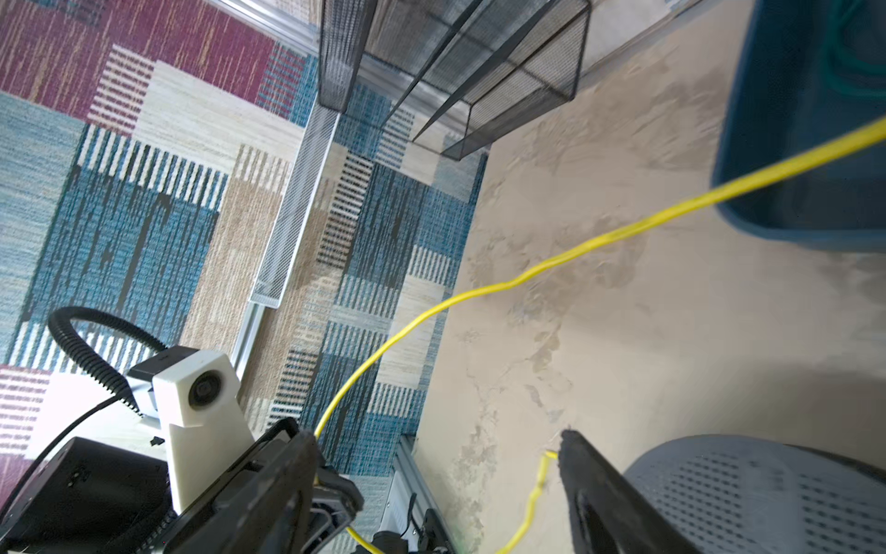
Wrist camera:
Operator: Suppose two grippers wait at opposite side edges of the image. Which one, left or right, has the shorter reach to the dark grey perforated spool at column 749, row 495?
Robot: right
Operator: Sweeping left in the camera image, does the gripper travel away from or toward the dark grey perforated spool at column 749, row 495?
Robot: away from
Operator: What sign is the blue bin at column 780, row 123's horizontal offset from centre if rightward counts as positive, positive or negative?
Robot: positive
